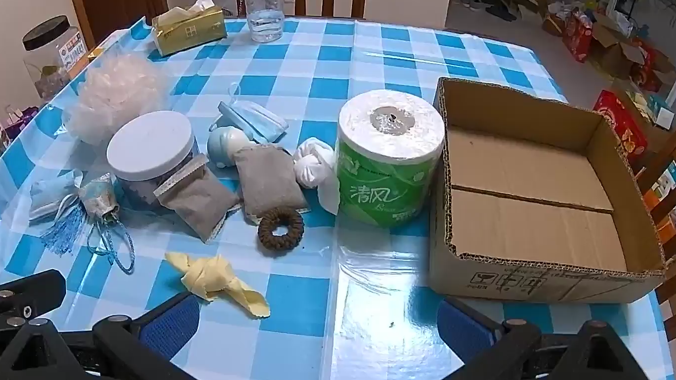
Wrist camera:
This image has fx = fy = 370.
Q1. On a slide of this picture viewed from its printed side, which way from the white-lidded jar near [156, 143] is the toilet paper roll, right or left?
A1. Right.

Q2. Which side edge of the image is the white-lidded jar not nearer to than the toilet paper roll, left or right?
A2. Right.

